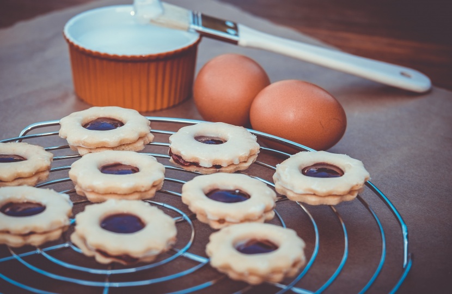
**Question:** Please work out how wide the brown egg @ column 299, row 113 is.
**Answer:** approximately 40 mm

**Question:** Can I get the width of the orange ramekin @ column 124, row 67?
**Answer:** approximately 84 mm

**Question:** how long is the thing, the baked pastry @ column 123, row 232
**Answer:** approximately 46 mm

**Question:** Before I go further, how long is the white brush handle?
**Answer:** approximately 136 mm

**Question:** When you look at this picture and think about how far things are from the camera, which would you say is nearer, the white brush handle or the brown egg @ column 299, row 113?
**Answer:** the brown egg

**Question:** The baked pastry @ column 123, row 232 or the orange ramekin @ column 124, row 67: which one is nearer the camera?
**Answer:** the baked pastry

